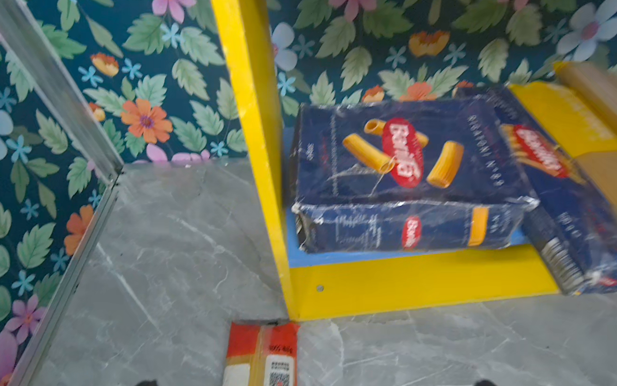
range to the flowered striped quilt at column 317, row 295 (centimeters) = No flowered striped quilt in view
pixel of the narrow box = column 569, row 207
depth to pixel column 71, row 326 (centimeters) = 43
